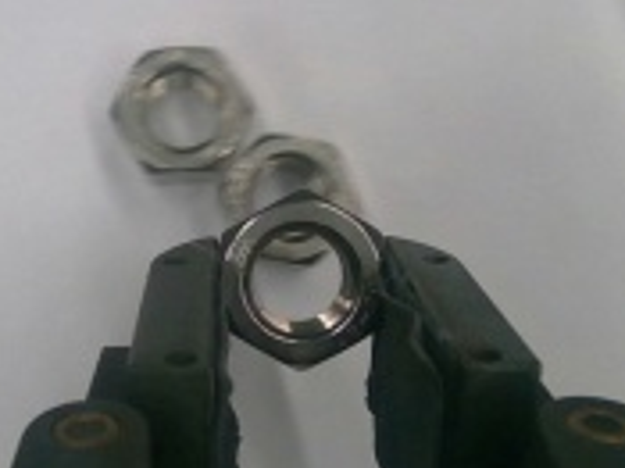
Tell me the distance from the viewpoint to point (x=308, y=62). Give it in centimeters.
14.1
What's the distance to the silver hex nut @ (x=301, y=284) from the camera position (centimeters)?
13.3
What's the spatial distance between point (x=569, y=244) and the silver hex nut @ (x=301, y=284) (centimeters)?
5.0
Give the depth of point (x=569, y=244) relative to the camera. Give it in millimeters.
145
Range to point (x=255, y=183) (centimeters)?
13.4
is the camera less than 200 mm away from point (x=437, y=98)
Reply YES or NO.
YES.
